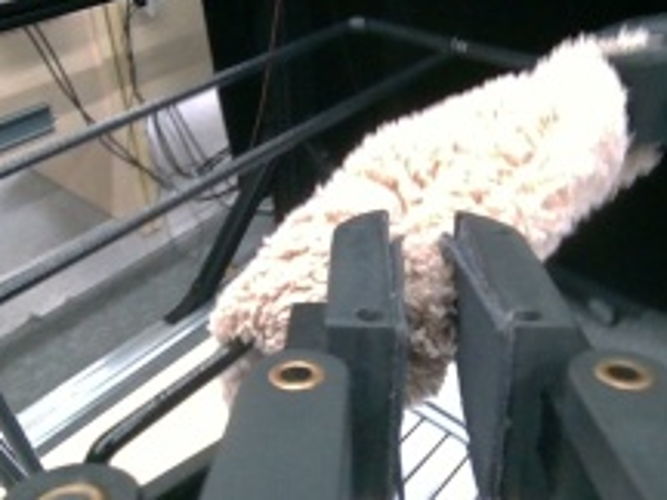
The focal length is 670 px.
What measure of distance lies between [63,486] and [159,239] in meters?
1.665

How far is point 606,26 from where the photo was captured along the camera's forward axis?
1.087 metres

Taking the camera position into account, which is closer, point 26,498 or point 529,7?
point 26,498

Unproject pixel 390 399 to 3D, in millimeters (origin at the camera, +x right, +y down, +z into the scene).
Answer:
(7, 17, 78)

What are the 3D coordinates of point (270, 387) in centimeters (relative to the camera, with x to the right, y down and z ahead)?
(-0.6, 1.3, 6.7)

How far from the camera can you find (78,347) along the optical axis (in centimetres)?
137.5

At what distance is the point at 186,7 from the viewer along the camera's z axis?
1.496 metres

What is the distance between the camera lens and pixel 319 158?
1.426 meters

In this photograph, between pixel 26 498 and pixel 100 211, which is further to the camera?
pixel 100 211

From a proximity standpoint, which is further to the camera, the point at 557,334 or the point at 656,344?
the point at 656,344

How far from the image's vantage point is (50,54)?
129.4 cm

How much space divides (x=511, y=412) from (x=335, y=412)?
24 millimetres

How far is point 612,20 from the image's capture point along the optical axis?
3.531 ft

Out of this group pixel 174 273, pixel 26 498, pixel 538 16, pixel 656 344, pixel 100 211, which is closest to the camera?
pixel 26 498

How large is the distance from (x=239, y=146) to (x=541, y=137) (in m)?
1.372

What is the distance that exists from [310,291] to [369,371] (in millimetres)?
28

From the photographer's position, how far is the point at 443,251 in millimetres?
98

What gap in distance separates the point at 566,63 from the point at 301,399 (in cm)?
12.5

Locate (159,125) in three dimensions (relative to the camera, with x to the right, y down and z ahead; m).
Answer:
(-0.423, -0.306, 1.639)

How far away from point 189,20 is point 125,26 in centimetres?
17.3

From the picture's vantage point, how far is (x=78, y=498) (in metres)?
0.057

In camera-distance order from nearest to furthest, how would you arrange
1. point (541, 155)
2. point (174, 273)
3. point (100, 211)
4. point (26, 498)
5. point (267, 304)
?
point (26, 498) < point (267, 304) < point (541, 155) < point (174, 273) < point (100, 211)

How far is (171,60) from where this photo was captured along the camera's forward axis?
1.525m
